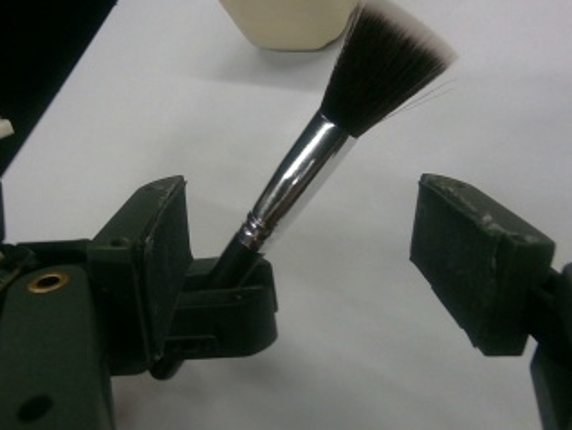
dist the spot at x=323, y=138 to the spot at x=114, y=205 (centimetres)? 24.0cm.
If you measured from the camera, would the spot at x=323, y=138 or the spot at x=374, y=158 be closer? The spot at x=323, y=138.
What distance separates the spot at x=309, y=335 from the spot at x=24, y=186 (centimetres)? 33.4cm.
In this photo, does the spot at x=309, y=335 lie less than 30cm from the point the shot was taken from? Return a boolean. True
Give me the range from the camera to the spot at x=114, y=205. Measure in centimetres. 30.2cm.
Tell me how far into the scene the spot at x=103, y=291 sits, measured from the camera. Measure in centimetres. 7.2cm.
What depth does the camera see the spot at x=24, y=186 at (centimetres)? 37.3cm.
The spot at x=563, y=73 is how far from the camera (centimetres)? 19.0cm.
